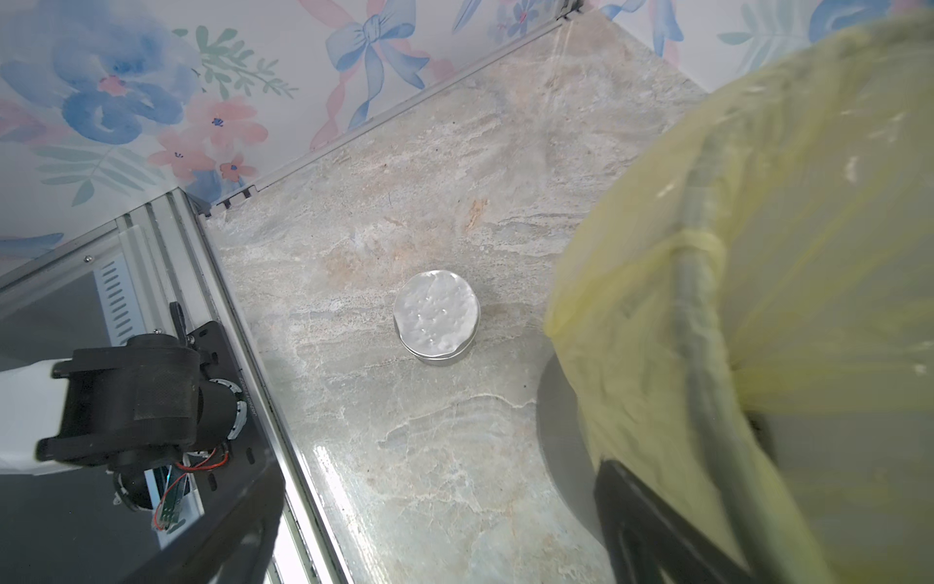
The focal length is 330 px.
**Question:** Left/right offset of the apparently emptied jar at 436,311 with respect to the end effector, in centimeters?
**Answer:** Left 1.3 centimeters

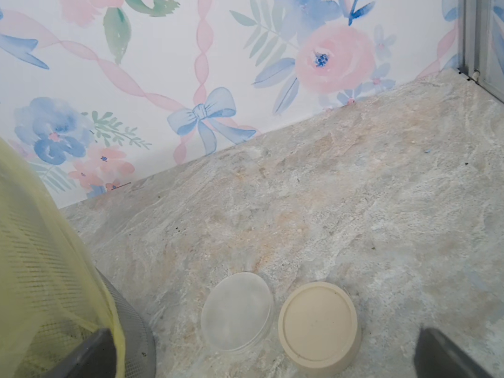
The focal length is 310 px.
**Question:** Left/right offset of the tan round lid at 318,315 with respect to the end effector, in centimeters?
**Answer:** Right 4.3 centimeters

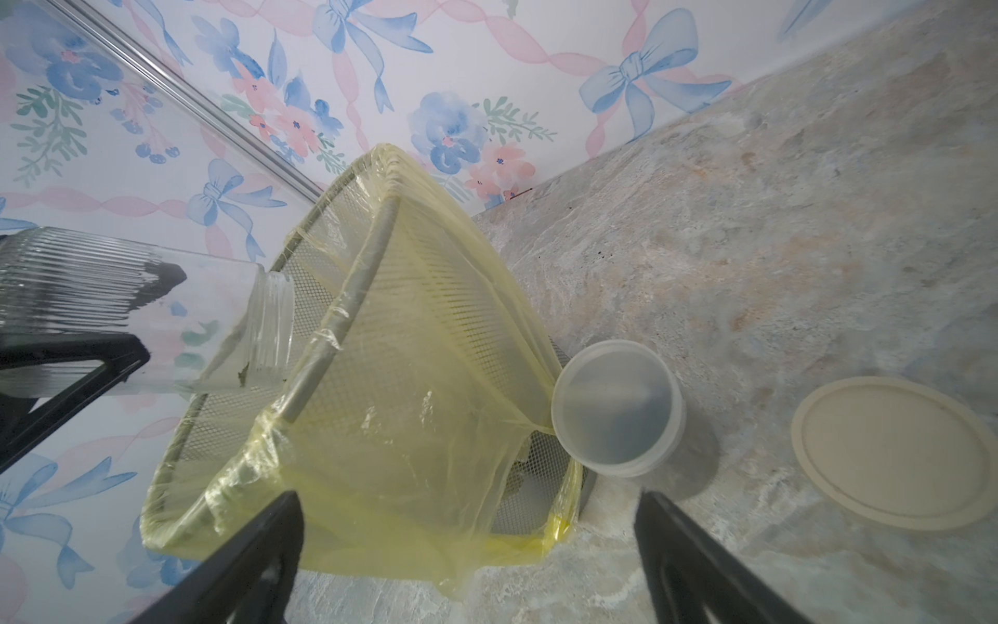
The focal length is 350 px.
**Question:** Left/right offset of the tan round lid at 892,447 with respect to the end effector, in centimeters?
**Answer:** Right 24.1 centimeters

